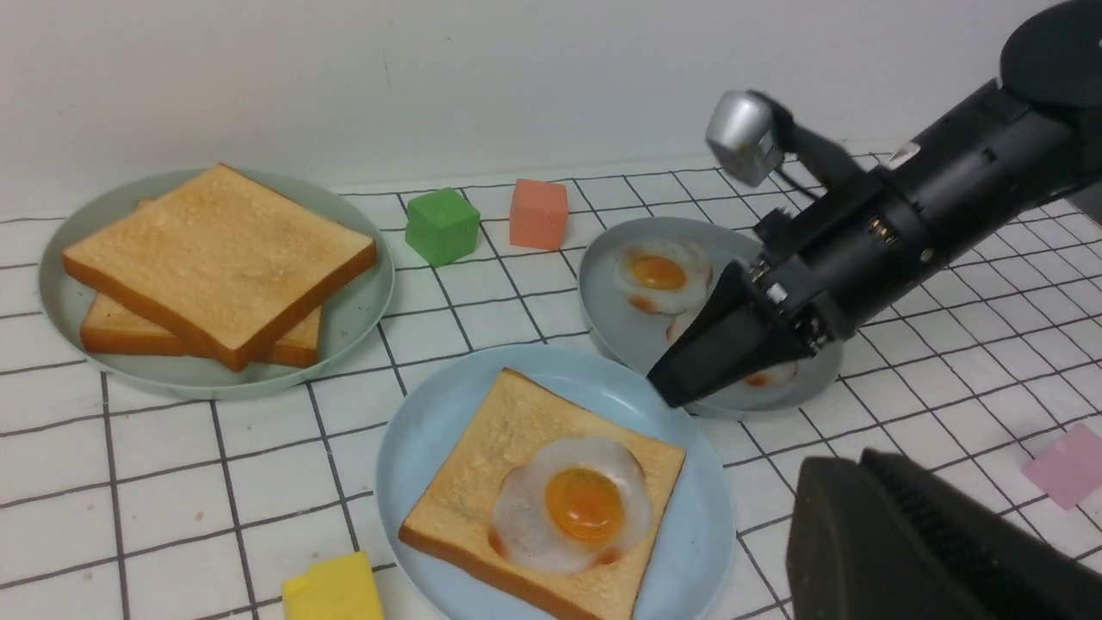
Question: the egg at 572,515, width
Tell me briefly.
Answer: Something like 84 millimeters.

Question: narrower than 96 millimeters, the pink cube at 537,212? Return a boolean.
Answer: true

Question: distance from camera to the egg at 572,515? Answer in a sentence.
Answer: The depth is 386 millimeters.

